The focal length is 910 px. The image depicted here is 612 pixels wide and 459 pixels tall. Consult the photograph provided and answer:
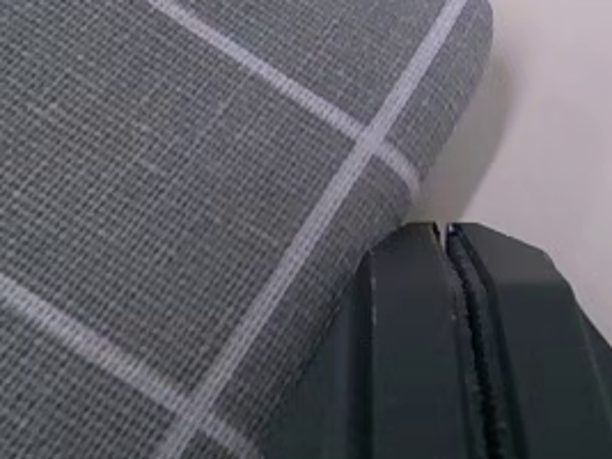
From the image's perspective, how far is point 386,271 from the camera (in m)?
0.084

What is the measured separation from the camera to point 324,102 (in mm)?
94

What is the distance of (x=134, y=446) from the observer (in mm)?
75

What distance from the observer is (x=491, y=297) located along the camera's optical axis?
77 mm

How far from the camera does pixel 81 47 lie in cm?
9.0

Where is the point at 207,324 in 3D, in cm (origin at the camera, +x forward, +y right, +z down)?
(8.0, -0.9, 0.8)

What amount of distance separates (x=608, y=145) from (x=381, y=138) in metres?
0.042

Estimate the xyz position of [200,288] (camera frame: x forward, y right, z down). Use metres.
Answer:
(0.081, -0.009, 0.005)

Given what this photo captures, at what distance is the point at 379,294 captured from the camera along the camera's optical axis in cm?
7.9

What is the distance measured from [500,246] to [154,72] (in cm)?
3.8

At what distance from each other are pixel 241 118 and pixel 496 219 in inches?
1.49

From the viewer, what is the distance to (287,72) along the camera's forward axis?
0.095 metres

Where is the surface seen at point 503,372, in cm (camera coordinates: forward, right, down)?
(6.7, 1.5, 1.1)

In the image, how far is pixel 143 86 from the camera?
90 mm

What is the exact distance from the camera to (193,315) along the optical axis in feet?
0.263
